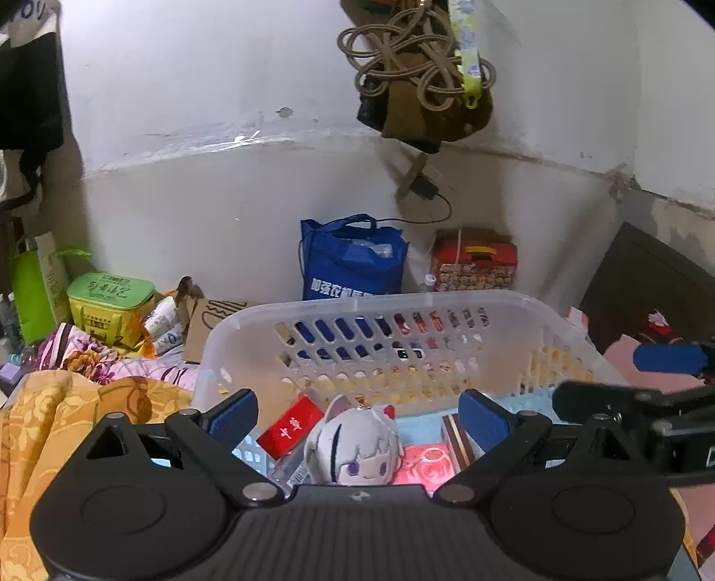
the grey-haired plush doll at [353, 447] distance from viewpoint: 20.3 cm
nearer of the red printed box at [474, 264] and the blue tote bag at [353, 259]: The blue tote bag
distance from camera to the red packet at [291, 429]: 24.0 cm
the pink rose-print packet at [425, 465]/the spot at [208, 298] farther from lens: The spot at [208, 298]
less depth (the green-lidded yellow box at [107, 309] vs the translucent white slotted basket at [447, 309]): The translucent white slotted basket
